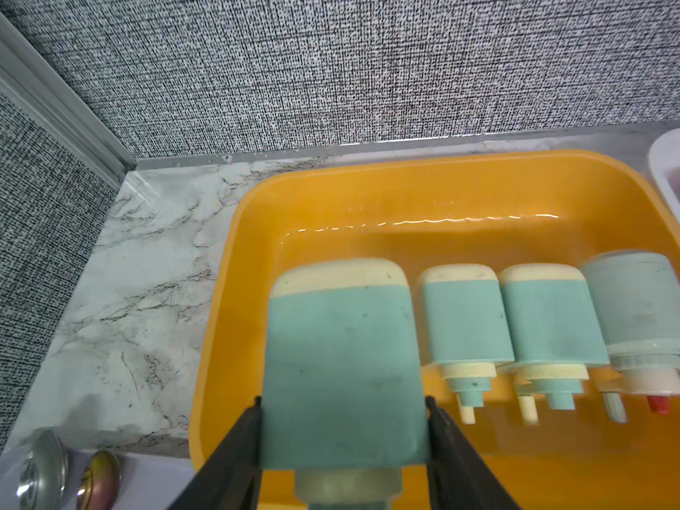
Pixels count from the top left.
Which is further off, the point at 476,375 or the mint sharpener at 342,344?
point at 476,375

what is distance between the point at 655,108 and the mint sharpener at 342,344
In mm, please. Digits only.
521

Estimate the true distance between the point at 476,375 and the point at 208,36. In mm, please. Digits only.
417

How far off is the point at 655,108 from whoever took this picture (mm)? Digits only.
360

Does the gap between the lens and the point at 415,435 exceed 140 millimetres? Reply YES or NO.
NO

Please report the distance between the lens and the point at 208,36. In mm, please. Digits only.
332

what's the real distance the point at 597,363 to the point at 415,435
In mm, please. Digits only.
162

